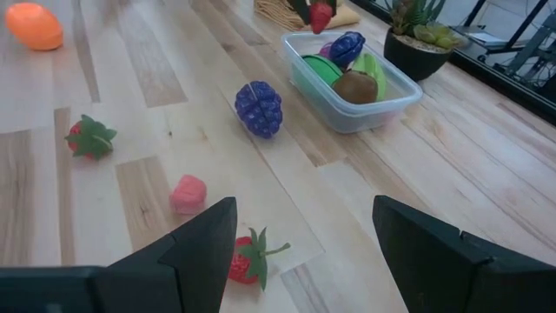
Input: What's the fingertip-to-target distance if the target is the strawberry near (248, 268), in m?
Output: about 0.097 m
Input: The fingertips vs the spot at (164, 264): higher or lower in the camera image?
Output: higher
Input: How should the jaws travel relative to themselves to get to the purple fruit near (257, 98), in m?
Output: left by 0.033 m, up by 0.012 m, forward by 0.197 m
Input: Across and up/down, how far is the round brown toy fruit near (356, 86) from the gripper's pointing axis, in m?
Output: right by 0.071 m, up by 0.022 m
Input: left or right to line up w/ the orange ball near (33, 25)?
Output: left
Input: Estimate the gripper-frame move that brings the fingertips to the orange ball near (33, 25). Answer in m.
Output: left by 0.307 m, up by 0.087 m, forward by 0.276 m
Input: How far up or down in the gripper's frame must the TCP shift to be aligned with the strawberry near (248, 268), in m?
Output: down by 0.076 m
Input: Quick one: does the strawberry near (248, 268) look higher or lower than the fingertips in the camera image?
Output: lower
